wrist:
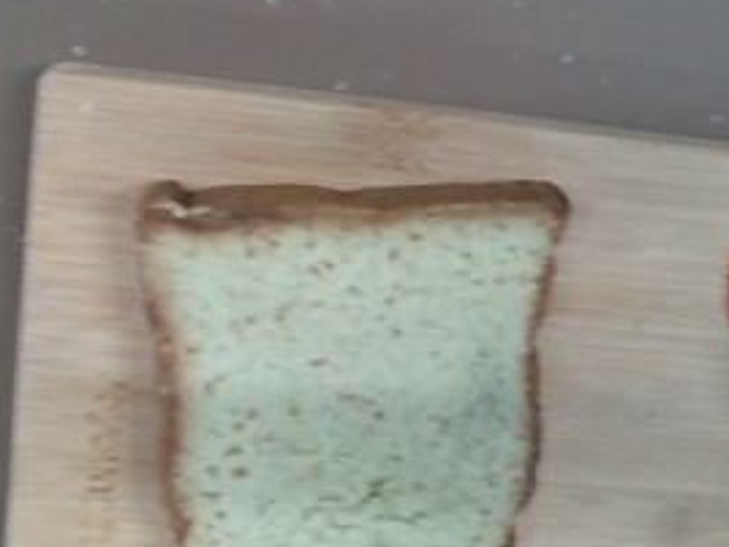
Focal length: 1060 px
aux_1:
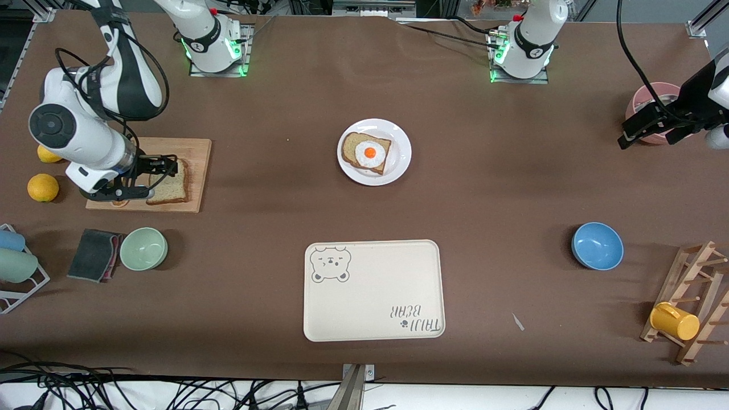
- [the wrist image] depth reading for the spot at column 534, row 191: 29.1 centimetres.
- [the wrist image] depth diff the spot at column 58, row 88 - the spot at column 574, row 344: -5.3 centimetres.
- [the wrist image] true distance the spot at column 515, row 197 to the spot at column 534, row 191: 0.7 centimetres.
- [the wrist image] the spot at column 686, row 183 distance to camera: 31.0 centimetres.
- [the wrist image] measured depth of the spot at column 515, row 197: 28.8 centimetres.
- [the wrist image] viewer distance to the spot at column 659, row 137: 30.9 centimetres.
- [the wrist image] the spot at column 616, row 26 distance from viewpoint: 30.5 centimetres.
